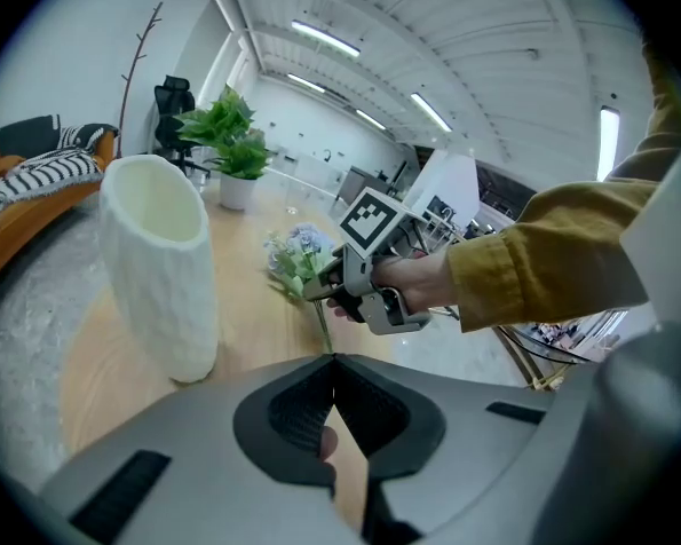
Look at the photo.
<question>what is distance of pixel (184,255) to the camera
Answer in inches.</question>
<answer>2.5 inches</answer>
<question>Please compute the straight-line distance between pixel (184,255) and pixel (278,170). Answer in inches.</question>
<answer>166.5 inches</answer>
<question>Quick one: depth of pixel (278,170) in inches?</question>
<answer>133.2 inches</answer>
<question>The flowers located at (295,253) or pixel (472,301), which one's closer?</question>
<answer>pixel (472,301)</answer>
